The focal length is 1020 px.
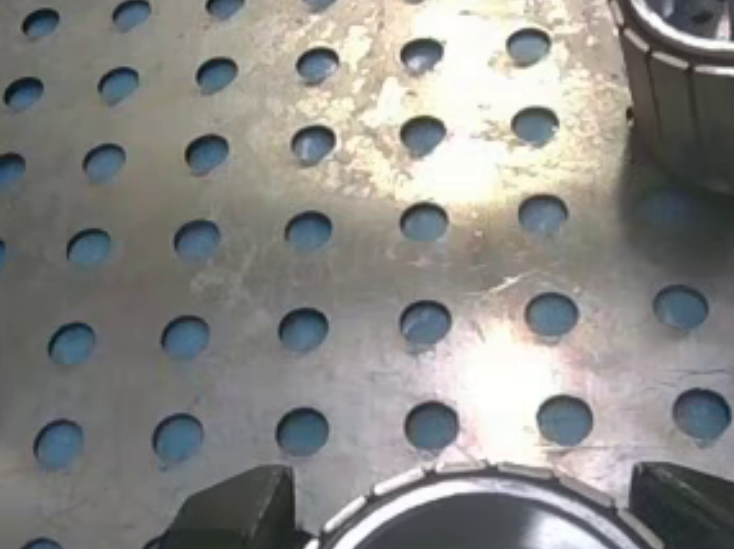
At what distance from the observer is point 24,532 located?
0.126 metres

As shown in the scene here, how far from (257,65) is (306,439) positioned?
7.0cm

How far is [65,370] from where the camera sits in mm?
140

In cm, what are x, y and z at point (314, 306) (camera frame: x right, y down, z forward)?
(-0.7, 0.5, 14.1)

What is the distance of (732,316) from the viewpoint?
0.425 feet

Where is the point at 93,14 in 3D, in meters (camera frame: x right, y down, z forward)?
(-0.049, -0.046, 0.187)

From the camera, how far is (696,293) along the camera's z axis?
0.133 m

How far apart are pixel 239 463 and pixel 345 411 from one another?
0.049 ft

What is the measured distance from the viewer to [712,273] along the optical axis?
0.440ft

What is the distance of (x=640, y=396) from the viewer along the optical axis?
125 mm

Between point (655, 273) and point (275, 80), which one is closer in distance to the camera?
point (655, 273)

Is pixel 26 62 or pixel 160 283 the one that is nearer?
pixel 160 283

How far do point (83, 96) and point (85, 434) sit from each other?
6.6 cm

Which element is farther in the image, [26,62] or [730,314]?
[26,62]

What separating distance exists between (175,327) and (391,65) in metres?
0.056

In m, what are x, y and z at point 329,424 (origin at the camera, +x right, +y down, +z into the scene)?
(-0.005, 0.019, 0.129)

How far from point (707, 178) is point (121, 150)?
0.293 ft

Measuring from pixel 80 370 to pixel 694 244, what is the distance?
3.35 inches

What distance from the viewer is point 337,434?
0.128 metres

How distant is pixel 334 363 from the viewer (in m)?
0.135

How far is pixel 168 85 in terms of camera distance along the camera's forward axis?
0.565 feet
